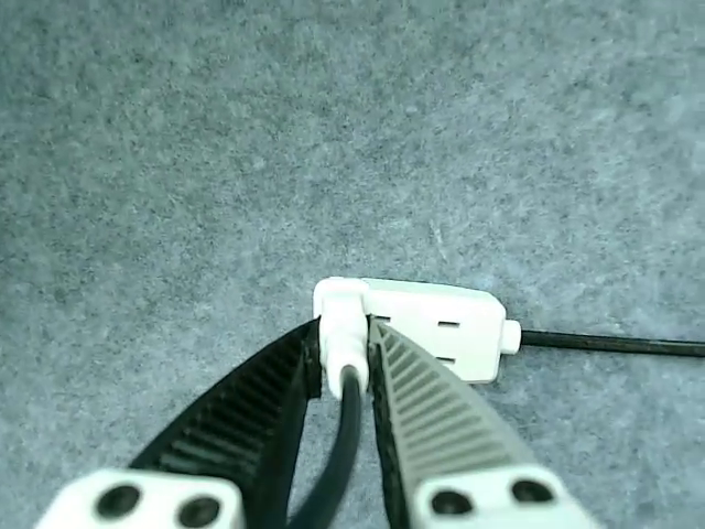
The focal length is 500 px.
Where along the depth axis is point <410, 282>, counting from the camera?
A. 240 millimetres B. 170 millimetres
-> B.
Where along the depth axis is point <49, 177>, counting from the camera?
A. 177 millimetres B. 86 millimetres
-> A.
Where along the depth axis is the white two-prong plug at pixel <339, 320>, counting from the camera?
A. 128 millimetres B. 269 millimetres C. 29 millimetres D. 61 millimetres
-> A.
Where along the depth axis is point <686, 494>, counting from the camera?
A. 299 millimetres B. 184 millimetres
-> B.
Where along the depth axis is the white outlet socket at pixel <435, 326>, counting from the camera?
A. 40 millimetres B. 79 millimetres C. 20 millimetres D. 155 millimetres
-> D.
Where along the depth axis is point <457, 268>, counting from the camera?
A. 47 millimetres B. 25 millimetres C. 172 millimetres D. 90 millimetres
-> C.
Find out if point <588, 433> is farther than 100 millimetres from the camera
A. No B. Yes
-> B.
what depth is point <99, 283> at
A. 348 millimetres B. 183 millimetres
-> B.
